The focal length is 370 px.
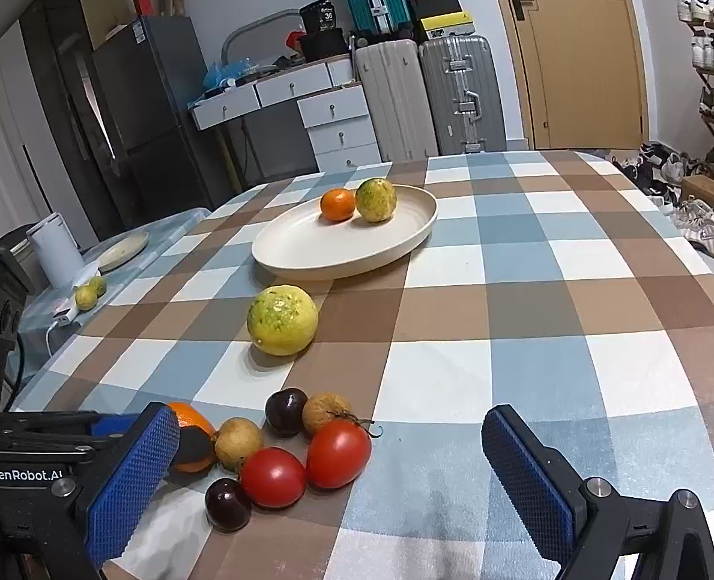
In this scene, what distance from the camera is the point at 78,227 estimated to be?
2.60 m

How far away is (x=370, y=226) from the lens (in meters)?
0.41

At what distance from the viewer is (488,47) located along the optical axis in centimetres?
142.1

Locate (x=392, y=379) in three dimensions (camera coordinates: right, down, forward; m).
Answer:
(0.022, 0.054, 0.218)

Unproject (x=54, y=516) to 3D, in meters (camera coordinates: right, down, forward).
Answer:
(-0.062, 0.047, 0.046)

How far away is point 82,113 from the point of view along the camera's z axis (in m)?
1.95

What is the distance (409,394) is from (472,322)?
73 millimetres

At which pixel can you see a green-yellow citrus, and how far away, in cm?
(282, 319), 23.5 cm

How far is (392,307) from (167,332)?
0.22 metres

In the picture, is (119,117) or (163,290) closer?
(163,290)

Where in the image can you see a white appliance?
[54, 252]

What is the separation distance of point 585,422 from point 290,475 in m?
0.15

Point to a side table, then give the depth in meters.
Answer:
(116,264), 0.848 meters

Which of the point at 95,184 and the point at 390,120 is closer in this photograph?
the point at 390,120

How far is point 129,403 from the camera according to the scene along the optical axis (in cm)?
24.6

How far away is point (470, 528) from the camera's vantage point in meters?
0.13

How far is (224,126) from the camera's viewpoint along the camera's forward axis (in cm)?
212.9

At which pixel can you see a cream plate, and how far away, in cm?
[314, 246], 39.6 cm

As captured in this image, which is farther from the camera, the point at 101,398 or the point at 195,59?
the point at 195,59

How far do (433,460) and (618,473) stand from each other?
97 mm

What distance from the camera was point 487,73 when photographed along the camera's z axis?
1.50m
